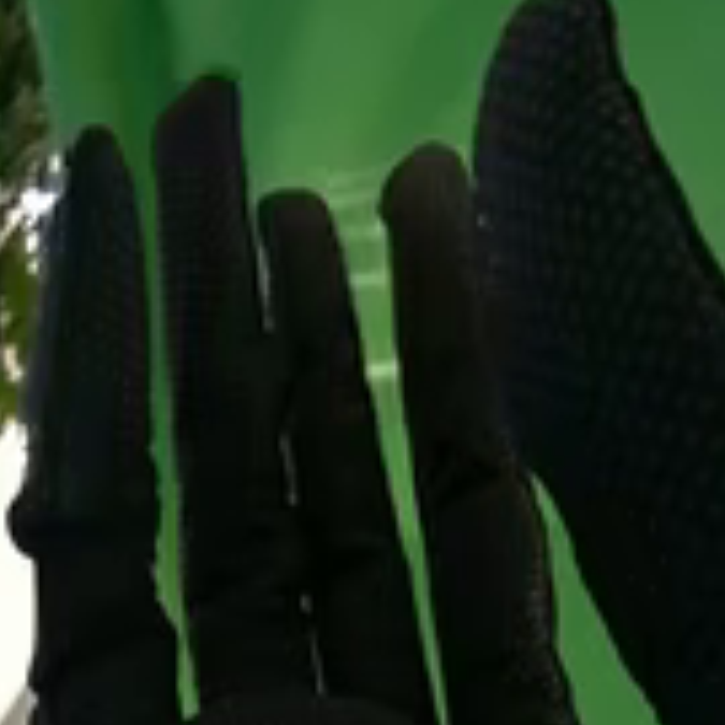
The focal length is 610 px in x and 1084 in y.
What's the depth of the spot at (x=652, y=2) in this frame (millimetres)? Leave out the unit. 1122
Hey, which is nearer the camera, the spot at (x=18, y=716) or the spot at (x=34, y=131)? spot at (x=34, y=131)
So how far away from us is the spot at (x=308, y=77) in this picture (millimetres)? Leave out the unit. 1177
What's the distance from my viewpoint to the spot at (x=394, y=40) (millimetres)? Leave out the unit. 1155
